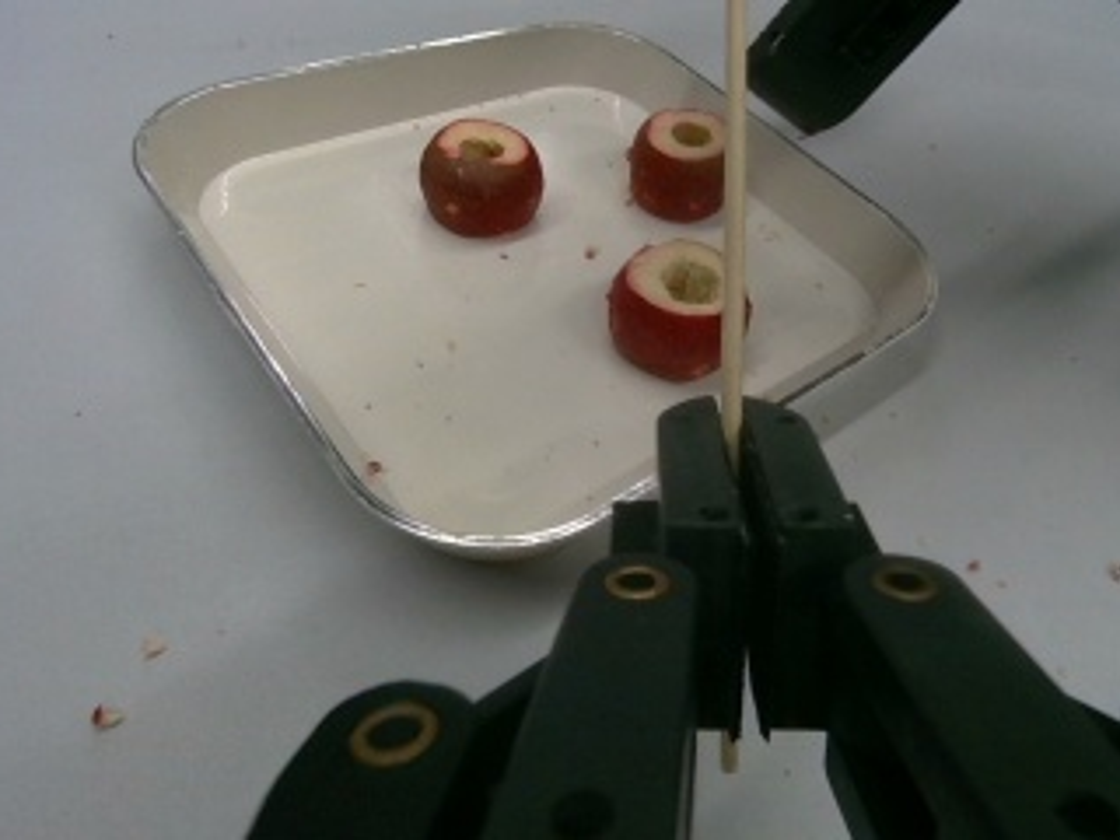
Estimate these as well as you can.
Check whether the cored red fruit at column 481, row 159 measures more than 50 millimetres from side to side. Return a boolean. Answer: False
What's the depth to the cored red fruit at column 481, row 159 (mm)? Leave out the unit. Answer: 180
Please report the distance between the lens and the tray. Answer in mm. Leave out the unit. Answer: 166
